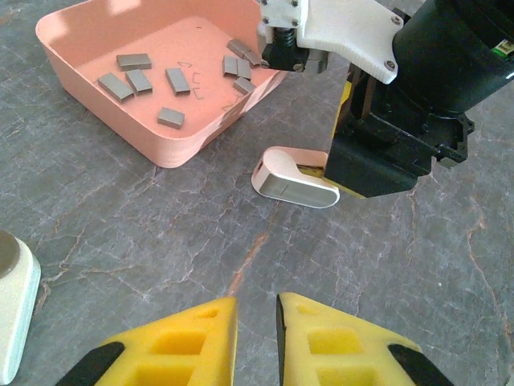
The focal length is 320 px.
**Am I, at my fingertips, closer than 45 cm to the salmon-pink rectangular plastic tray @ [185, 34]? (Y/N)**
Y

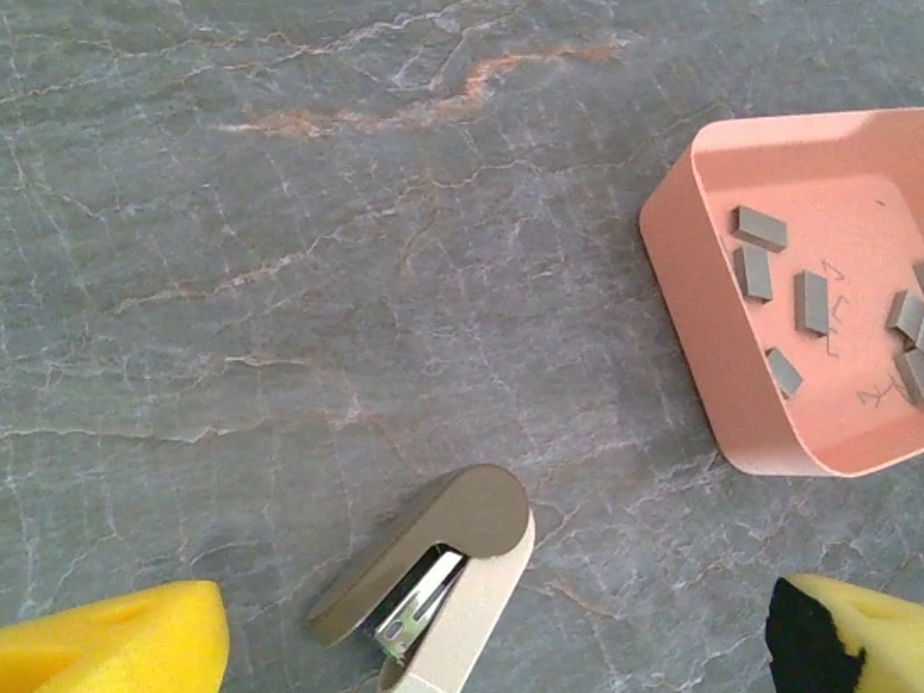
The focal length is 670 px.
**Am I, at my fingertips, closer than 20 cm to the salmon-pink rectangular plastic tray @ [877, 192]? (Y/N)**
N

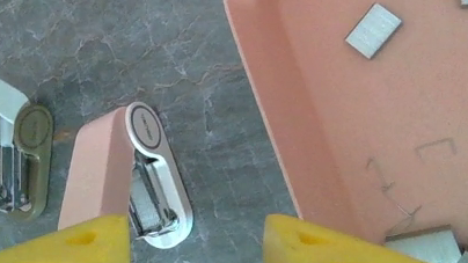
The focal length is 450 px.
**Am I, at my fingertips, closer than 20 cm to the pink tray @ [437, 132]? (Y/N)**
Y

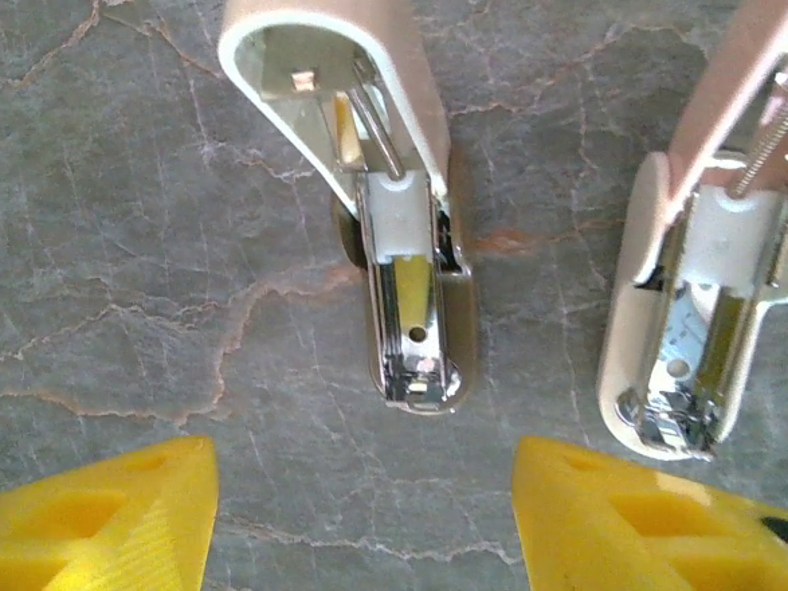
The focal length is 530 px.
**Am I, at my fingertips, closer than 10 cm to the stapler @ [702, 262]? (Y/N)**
Y

